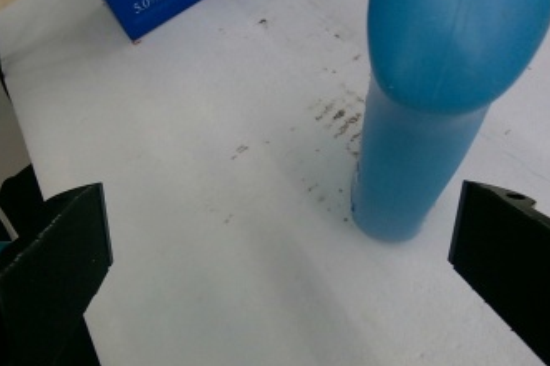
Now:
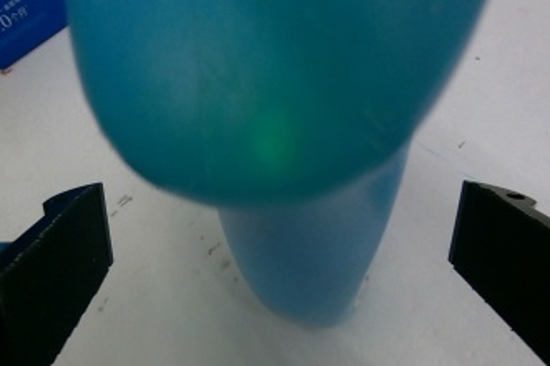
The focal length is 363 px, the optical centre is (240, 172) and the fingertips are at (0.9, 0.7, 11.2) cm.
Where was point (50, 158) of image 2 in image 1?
[180, 112]
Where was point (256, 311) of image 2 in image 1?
[341, 230]
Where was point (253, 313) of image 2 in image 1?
[338, 231]
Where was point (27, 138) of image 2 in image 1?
[159, 96]
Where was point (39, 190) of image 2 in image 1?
[172, 135]
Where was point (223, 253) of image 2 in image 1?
[320, 191]
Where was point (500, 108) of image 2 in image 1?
[542, 108]
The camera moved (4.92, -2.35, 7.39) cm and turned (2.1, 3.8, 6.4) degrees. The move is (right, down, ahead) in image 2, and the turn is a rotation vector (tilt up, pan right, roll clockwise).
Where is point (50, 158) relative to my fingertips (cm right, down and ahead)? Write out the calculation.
Same point in image 1: (180, 112)
Lens distortion: small
With the camera's turn undone = (180, 112) rotated by (-2.1, -3.8, -6.4) degrees = (150, 133)
Parallax in x = 150 - 50 = 100 px
Pixels from centre = 150 - 240 = -90 px
Depth = (focal length * move right - pixels from centre * move ahead) / parallax = (363 * 4.92 - (-90) * 7.39) / 100 = (1785.96 - (-665.1)) / 100 = 2451.06 / 100 = 24.5 cm
Right of the camera = (x - centre x) * depth / focal length = (50 - 240) * 24.5 / 363 = -12.8 cm
Down from the camera = (y - centre y) * depth / focal length = (158 - 172) * 24.5 / 363 = -0.9 cm
Offset = (right, down, depth) - fingertips = (-12.8, -0.9, 24.5) - (0.9, 0.7, 11.2) = (-13.7, -1.6, 13.3) cm
Between the fingers? no
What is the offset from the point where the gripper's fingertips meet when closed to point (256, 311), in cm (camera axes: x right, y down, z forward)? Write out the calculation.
Same point in image 1: (341, 230)
Lens distortion: small
With the camera's turn undone = (341, 230) rotated by (-2.1, -3.8, -6.4) degrees = (323, 232)
Parallax in y = 232 - 311 = -79 px
Pixels from centre = 232 - 172 = 60 px
Depth = (focal length * move down - pixels from centre * move ahead) / parallax = (363 * (-2.35) - 60 * 7.39) / (-79) = (-853.05 - 443.4) / (-79) = -1296.45 / (-79) = 16.4 cm
Right of the camera = (x - centre x) * depth / focal length = (256 - 240) * 16.4 / 363 = 0.7 cm
Down from the camera = (y - centre y) * depth / focal length = (311 - 172) * 16.4 / 363 = 6.3 cm
Offset = (right, down, depth) - fingertips = (0.7, 6.3, 16.4) - (0.9, 0.7, 11.2) = (-0.2, 5.6, 5.2) cm
Between the fingers? no
